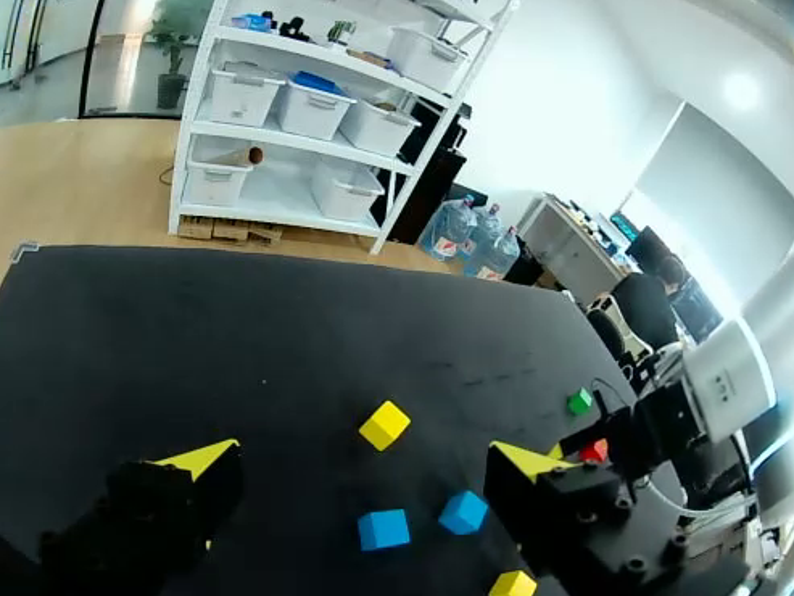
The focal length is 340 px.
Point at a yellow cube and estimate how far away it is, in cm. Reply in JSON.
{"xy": [388, 421], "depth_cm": 29.5}
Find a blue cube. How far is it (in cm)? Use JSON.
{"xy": [464, 516], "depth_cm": 25.5}
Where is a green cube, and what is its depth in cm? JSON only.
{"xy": [578, 403], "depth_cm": 46.7}
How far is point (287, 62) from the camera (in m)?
1.27
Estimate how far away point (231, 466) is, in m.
0.09
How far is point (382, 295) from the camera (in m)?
0.47
